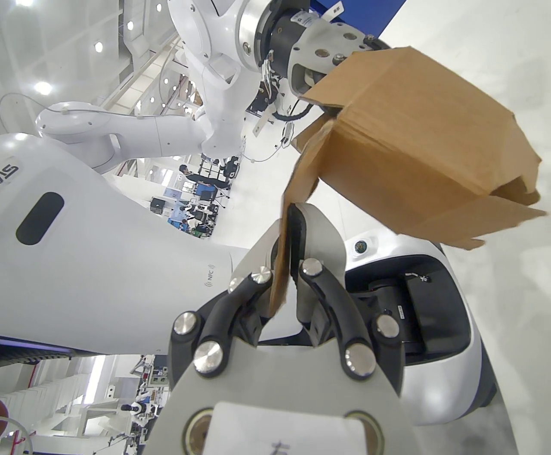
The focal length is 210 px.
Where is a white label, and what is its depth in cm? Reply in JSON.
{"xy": [238, 428], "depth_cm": 4.6}
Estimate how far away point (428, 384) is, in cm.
47.1
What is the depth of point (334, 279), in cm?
8.3
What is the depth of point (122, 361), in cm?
410.6
